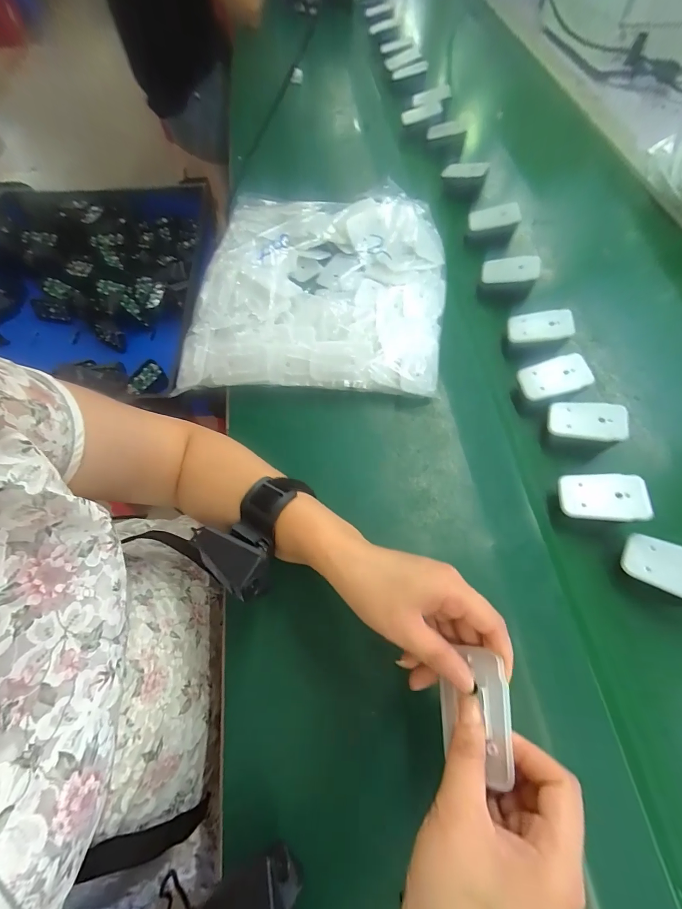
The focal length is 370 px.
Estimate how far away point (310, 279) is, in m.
0.409
